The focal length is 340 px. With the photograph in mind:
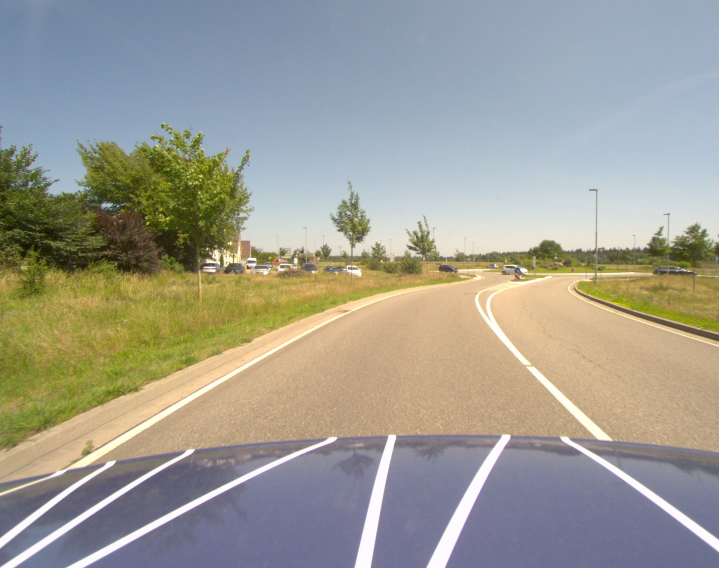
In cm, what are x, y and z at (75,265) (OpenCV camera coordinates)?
(-1508, -109, 1983)

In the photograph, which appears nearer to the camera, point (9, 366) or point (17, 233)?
point (9, 366)

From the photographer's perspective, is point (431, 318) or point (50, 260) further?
point (50, 260)

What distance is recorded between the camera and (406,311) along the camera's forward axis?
484 inches

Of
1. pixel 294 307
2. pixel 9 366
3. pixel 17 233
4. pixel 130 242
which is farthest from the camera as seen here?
pixel 130 242

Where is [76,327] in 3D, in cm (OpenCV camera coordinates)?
(-516, 77, 687)

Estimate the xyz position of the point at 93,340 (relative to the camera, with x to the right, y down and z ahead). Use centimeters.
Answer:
(-443, 93, 626)

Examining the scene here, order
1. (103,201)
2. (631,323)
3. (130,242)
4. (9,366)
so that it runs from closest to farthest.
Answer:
(9,366), (631,323), (130,242), (103,201)

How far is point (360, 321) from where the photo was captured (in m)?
10.2

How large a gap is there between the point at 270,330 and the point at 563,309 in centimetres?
1165

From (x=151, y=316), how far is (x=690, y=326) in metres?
13.8

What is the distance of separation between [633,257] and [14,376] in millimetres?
94190

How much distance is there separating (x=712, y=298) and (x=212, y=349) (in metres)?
25.0

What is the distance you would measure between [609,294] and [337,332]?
18.1 m

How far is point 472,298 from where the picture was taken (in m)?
16.9

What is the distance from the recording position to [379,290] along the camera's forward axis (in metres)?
21.1

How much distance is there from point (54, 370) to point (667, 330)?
13438 millimetres

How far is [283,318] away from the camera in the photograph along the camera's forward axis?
10.1 meters

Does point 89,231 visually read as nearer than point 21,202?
No

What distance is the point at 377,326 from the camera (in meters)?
9.29

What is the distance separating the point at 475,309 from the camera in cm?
1232

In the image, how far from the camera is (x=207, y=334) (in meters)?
8.25

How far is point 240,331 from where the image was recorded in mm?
8717
